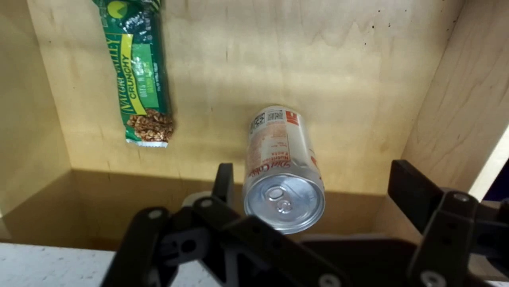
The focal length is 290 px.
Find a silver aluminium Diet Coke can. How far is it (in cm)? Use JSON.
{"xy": [282, 169], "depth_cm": 18.3}
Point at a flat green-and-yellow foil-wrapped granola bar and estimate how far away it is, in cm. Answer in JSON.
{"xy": [137, 75], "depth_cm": 22.5}
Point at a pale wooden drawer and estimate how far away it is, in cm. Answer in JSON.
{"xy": [342, 71], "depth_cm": 25.0}
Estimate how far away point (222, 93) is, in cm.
25.9
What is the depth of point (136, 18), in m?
0.209
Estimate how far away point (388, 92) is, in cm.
25.9
